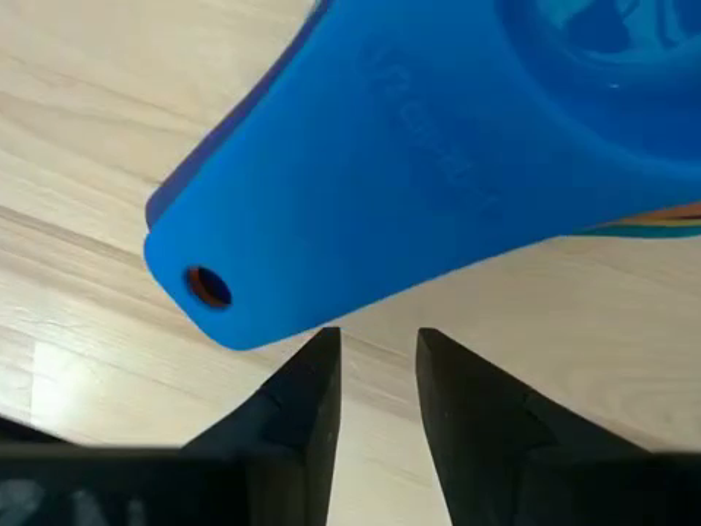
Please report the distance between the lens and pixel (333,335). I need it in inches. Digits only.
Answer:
3.9
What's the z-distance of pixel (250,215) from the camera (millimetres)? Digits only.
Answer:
75
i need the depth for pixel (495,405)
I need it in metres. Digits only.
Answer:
0.068
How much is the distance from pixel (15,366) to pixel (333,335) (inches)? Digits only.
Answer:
5.6
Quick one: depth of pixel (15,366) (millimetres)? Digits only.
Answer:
170
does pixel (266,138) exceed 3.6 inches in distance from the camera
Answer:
No.
